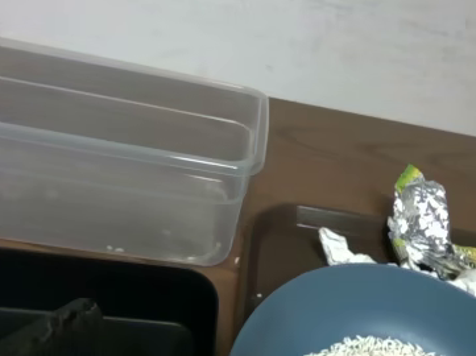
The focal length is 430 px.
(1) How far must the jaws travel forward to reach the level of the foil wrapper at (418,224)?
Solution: It's 23.5 cm.
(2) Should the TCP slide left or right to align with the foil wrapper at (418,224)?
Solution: That's right.
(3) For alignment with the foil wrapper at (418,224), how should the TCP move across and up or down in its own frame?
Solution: You'd move 10.0 cm right and 13.1 cm down.
